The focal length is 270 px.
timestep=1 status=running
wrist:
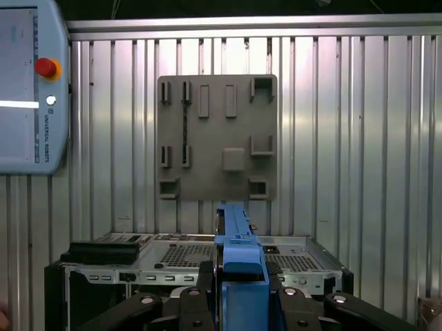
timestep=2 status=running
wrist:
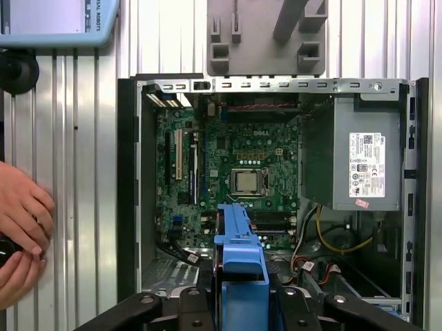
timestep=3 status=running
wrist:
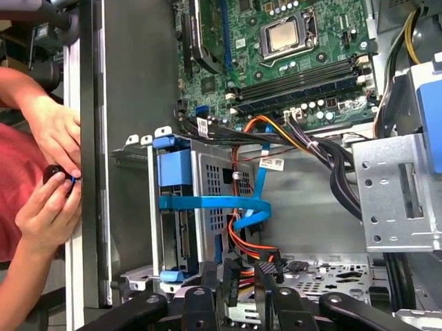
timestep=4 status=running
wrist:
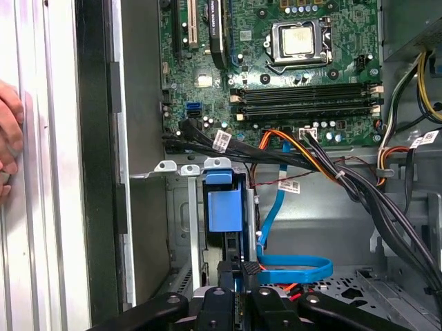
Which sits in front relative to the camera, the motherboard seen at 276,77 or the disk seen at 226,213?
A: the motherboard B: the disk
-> B
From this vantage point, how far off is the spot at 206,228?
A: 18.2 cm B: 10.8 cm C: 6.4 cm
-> A
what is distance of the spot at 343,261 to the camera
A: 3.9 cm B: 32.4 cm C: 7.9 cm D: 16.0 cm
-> B
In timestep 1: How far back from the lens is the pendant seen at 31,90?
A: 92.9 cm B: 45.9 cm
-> B
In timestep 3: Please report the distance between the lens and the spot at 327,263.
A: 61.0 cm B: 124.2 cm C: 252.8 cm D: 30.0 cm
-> D
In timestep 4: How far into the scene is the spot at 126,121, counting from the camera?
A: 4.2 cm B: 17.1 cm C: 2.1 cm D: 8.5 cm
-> B
